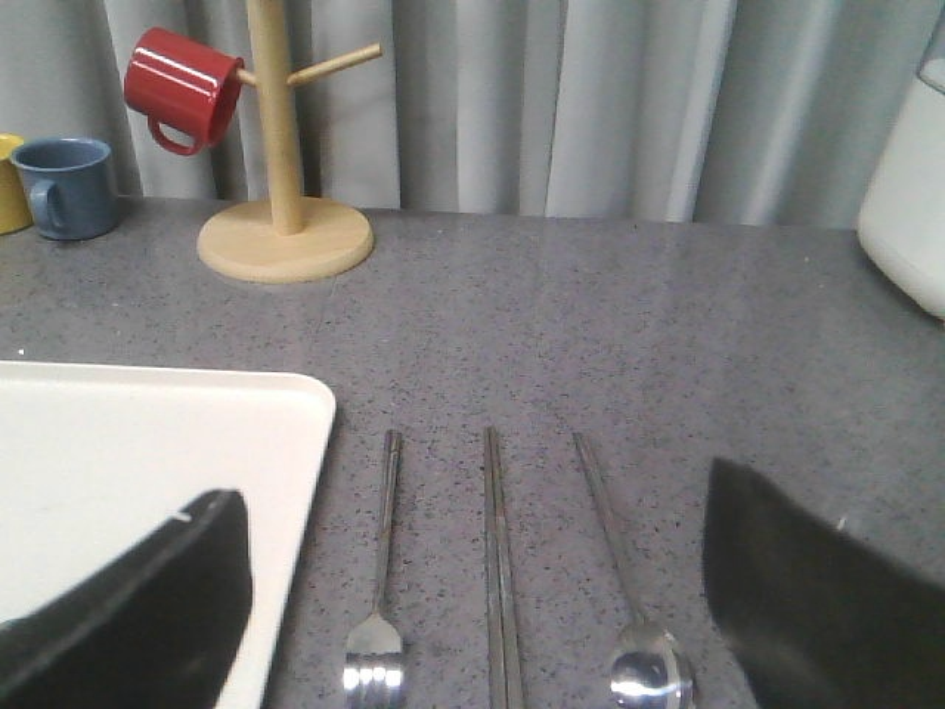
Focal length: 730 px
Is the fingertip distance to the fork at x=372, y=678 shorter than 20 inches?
Yes.
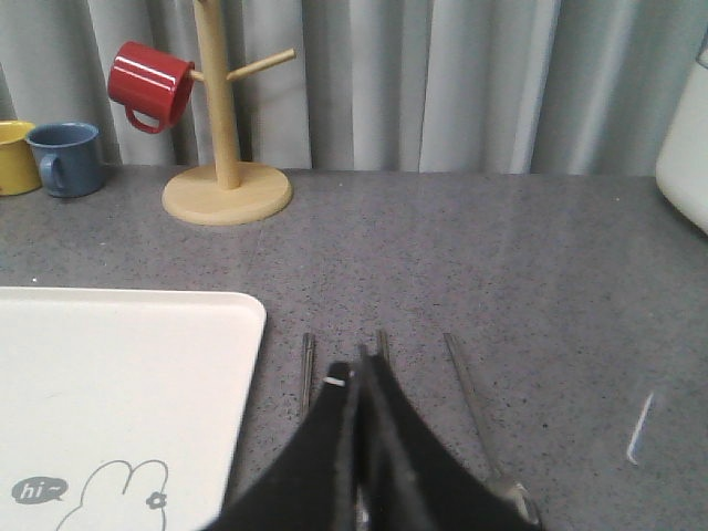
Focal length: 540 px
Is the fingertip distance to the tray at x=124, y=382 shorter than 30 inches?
Yes.
